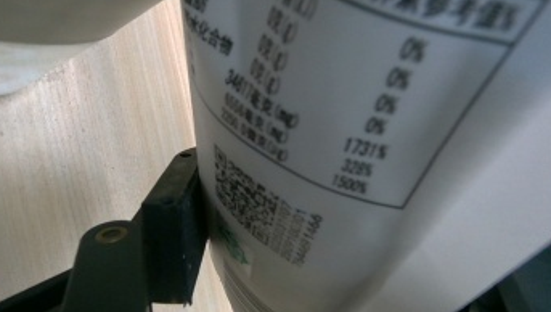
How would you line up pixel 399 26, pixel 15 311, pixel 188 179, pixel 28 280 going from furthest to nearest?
pixel 28 280
pixel 188 179
pixel 15 311
pixel 399 26

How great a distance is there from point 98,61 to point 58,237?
8.5 cm

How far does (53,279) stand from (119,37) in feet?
0.486

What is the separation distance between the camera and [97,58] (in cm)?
17.0

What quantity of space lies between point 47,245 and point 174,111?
9.7cm

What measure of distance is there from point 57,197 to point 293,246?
126 mm

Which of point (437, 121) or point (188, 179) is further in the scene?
point (188, 179)

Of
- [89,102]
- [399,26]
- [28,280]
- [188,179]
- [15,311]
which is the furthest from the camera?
[89,102]

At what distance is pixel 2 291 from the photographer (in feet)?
0.413

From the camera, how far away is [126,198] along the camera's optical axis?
0.567 ft

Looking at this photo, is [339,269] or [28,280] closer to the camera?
[339,269]

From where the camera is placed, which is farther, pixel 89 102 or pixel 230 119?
pixel 89 102

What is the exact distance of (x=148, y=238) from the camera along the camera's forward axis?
7.3 centimetres

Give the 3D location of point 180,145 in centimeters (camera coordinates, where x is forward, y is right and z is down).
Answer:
(20.7, -5.7, -0.6)

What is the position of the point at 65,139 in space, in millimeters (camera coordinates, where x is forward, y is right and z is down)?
(152, -93, -8)

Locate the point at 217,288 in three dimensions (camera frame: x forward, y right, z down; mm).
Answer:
(215, -36, 81)

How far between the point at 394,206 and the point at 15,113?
5.96 inches

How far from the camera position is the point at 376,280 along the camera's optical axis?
0.063m

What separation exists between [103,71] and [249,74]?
0.150 metres

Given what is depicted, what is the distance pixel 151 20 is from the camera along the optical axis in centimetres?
20.3

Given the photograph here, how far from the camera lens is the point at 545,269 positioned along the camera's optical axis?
2.47 inches

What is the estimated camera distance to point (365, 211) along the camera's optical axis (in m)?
0.054

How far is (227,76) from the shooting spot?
53mm
